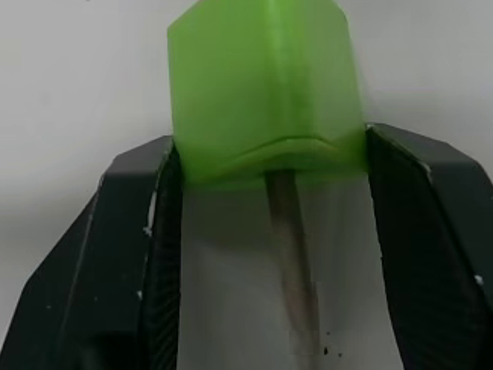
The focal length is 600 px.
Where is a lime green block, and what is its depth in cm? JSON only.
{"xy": [262, 64], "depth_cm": 8.3}
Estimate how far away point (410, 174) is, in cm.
7.8
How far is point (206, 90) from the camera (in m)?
0.09
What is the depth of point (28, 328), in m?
0.06
